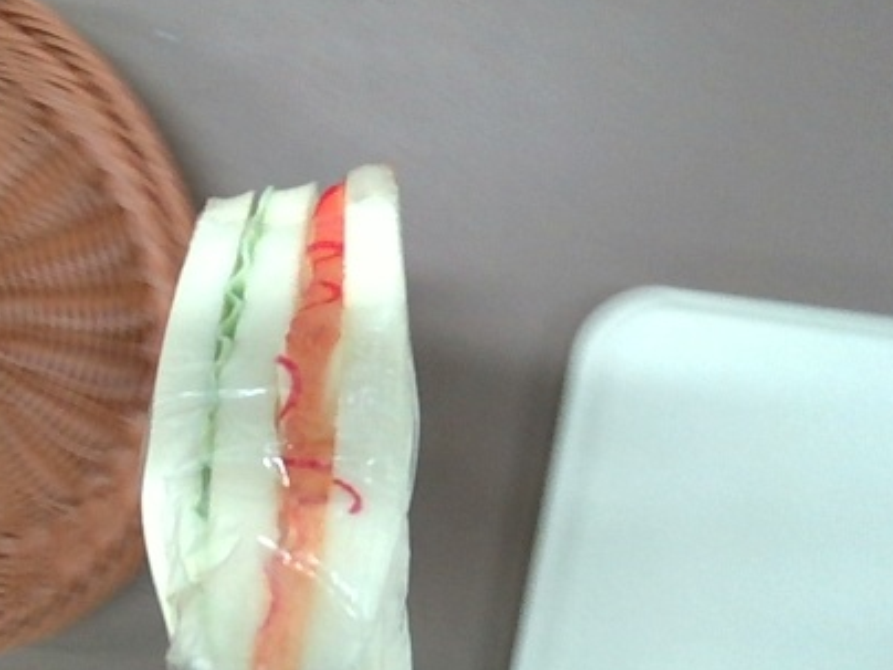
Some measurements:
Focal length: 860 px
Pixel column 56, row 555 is 3.4 cm above the table.
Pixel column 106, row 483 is 2.3 cm above the table.
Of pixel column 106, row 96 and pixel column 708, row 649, pixel column 106, row 96 is higher.
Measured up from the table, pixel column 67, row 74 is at 6.1 cm.
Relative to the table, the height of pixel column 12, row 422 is 1.6 cm.
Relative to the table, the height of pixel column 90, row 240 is 1.6 cm.
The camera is 37.5 cm above the table.
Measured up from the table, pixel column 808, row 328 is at 0.0 cm.
